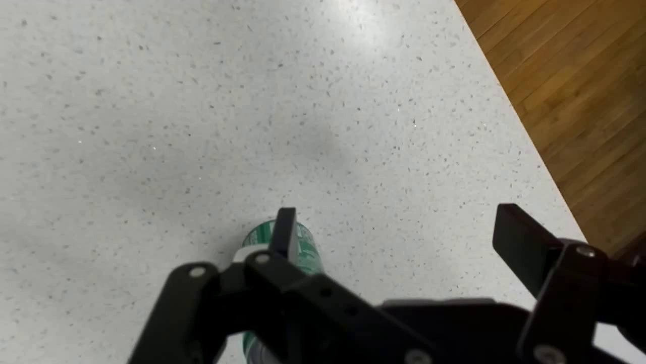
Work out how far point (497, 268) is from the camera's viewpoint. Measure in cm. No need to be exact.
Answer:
About 36 centimeters from the camera.
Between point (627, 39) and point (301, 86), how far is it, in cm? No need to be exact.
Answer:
approx 159 centimeters
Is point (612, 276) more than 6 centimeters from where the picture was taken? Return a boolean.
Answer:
True
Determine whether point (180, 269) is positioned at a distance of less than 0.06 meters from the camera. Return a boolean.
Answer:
False
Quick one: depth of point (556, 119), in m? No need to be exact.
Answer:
1.39 meters from the camera.
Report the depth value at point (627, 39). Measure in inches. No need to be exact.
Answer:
Roughly 52 inches from the viewpoint.
